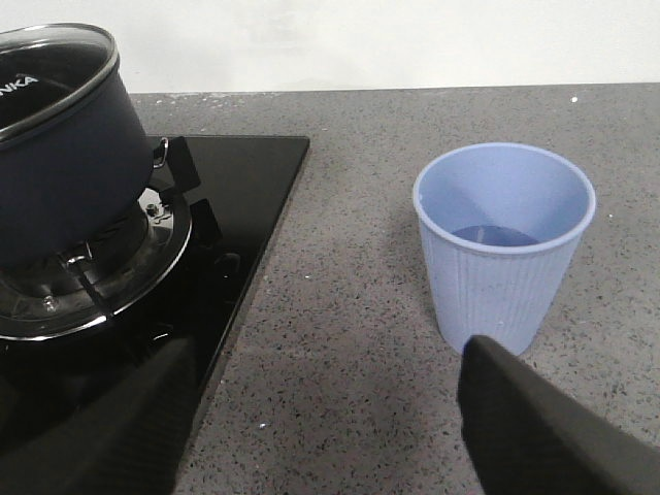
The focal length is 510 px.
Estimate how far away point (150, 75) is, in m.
0.582
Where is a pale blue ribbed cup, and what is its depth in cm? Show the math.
Location: (505, 208)
Opposite edges: (493, 143), (532, 339)
Apparent span = sqrt((532 - 493)^2 + (339 - 143)^2) = 200 px
True span ≈ 11.1 cm
Distance = focal length * true span / apparent span = 510 * 11.1 / 200 = 28.3 cm
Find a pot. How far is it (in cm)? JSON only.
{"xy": [76, 160], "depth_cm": 29.6}
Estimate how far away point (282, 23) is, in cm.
51.2
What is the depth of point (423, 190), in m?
0.260
